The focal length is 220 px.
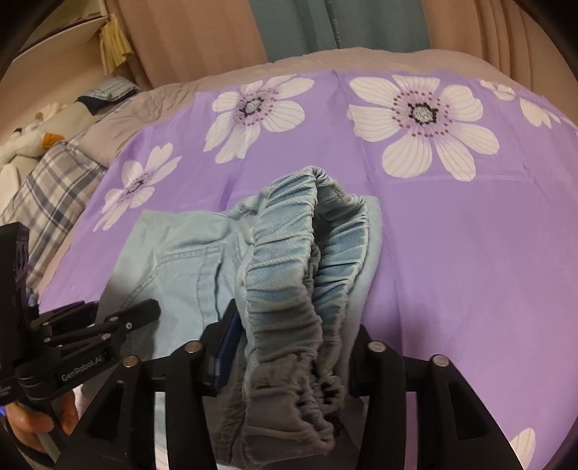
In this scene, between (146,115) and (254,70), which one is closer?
(146,115)

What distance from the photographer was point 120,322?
0.11 m

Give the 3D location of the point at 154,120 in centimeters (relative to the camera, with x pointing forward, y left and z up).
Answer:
(63.7, 51.7, 49.3)

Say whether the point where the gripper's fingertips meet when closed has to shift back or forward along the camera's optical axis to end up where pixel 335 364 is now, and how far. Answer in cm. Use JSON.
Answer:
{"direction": "back", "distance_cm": 4.9}

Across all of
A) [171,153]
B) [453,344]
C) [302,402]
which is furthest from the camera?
[171,153]

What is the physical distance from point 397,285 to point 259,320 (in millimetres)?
103

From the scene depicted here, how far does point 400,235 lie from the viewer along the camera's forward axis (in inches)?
6.40

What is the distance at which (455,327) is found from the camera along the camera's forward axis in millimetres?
108

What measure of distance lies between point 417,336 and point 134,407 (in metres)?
0.15

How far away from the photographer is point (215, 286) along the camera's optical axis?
0.13 m

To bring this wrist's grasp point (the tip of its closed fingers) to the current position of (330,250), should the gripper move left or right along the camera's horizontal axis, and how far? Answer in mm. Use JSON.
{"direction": "right", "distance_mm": 20}

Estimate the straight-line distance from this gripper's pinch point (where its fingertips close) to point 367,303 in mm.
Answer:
51

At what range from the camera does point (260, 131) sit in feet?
1.07

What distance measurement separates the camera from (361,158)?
228mm

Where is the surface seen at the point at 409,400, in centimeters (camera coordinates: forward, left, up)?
(9.2, -6.9, -8.7)

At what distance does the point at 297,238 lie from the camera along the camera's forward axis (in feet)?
0.29

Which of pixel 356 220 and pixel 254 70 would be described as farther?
pixel 254 70

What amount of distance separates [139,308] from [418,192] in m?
0.26

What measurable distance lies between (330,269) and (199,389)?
81 millimetres

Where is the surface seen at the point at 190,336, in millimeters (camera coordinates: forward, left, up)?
(125, 63, -56)

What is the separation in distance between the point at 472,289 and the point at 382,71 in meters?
0.39

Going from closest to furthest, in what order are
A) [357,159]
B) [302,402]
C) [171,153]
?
1. [302,402]
2. [357,159]
3. [171,153]

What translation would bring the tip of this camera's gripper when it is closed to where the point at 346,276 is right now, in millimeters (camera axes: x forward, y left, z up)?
(-22, -27, 23)

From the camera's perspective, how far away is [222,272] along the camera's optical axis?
135mm

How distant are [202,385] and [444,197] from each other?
235mm

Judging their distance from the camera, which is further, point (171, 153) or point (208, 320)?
point (171, 153)

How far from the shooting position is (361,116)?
0.25 metres
